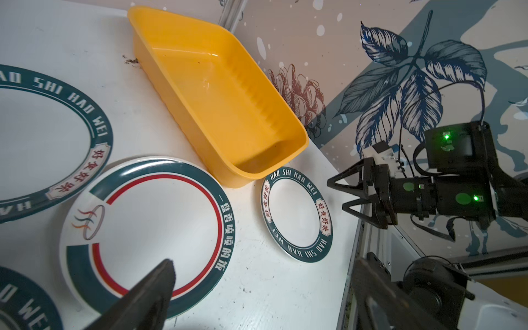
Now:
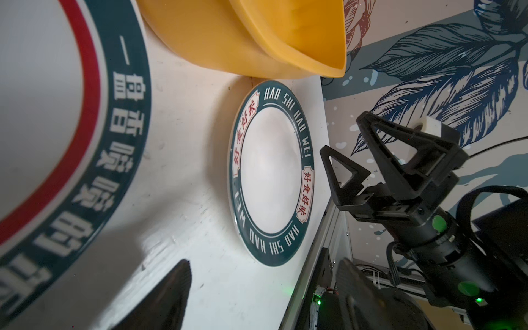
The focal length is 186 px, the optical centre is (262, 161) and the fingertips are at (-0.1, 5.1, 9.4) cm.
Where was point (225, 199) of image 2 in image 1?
[269, 234]
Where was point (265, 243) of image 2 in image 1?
[301, 252]
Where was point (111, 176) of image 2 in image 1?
[227, 247]
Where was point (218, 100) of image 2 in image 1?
[252, 193]
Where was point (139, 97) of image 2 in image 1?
[228, 209]
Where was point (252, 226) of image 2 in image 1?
[289, 244]
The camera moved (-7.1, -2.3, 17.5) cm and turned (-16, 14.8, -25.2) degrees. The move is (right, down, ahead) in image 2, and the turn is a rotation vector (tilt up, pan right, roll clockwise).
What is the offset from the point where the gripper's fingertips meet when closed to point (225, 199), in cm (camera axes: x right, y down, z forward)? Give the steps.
In image 1: (269, 234)
Lens distortion: small, but non-square pixels can throw off triangulation
Depth by eye ≈ 15.3 cm
Right of the camera = (x - centre x) * depth / focal length = (225 - 262) * 15.3 / 186 = -3.0 cm
Down from the camera = (y - centre y) * depth / focal length = (199 - 161) * 15.3 / 186 = 3.1 cm
Offset = (right, down, depth) - fingertips = (-3.0, 3.1, 15.3) - (-0.1, 5.1, 9.4) = (-2.9, -2.0, 5.9) cm
Between the fingers? no
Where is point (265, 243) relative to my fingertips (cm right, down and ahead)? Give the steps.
In image 1: (301, 252)
Lens distortion: small
With the camera's turn undone = (301, 252) rotated by (16, -14.8, 25.2) degrees = (224, 192)
Shift in y = 192 - 243 = -51 px
Pixels from centre = 192 - 161 = 31 px
Depth = (focal length * move down - pixels from centre * move ahead) / shift = (186 * (-2.3) - 31 * 17.5) / (-51) = (-427.8 - 542.5) / (-51) = -970.3 / (-51) = 19.0 cm
Right of the camera ≈ 0.2 cm
Down from the camera ≈ 7.9 cm
Offset = (right, down, depth) - fingertips = (0.2, 7.9, 19.0) - (-0.1, 5.1, 9.4) = (0.3, 2.8, 9.6) cm
Between the fingers? no
